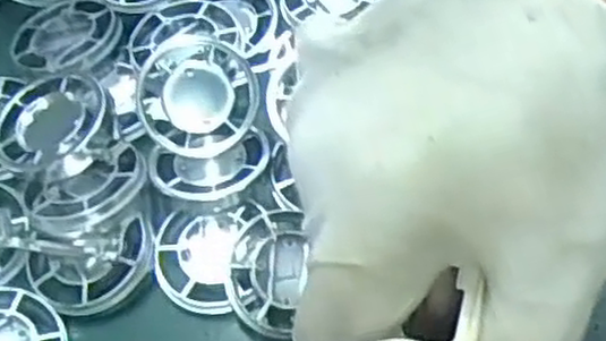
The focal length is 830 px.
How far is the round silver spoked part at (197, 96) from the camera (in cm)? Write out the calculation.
Edges: (135, 96), (259, 96)
True size ≈ 4.1 cm
Apparent size = 259 - 135 = 124 px
Depth = focal length * true size / apparent size = 830 * 4.1 / 124 = 27.4 cm
